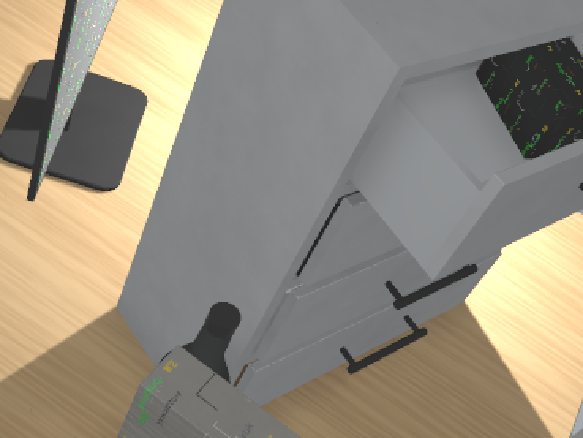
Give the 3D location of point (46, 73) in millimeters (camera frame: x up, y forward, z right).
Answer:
(213, 1403, -358)

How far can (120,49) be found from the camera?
150.6 cm

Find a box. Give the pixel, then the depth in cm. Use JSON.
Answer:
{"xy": [545, 95], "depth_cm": 88.9}

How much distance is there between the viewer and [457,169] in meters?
0.719

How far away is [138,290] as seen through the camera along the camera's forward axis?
113.4 centimetres

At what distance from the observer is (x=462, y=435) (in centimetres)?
124.1

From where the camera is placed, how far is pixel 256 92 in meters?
0.846

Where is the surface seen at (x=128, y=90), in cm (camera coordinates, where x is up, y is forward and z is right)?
(19.3, 143.7, -24.5)

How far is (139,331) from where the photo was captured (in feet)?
3.812

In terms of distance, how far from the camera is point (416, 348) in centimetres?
131.2

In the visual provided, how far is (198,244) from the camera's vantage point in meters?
0.997
